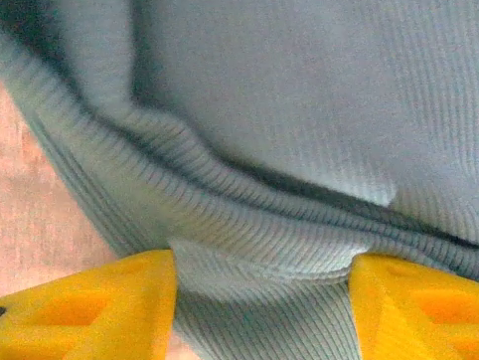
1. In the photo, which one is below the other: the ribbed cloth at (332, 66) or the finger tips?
the finger tips
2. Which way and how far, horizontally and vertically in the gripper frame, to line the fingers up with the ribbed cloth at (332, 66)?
right 1.4 cm, up 4.8 cm
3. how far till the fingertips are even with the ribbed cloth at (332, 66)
about 0.8 cm
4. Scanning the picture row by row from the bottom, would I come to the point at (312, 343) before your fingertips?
yes
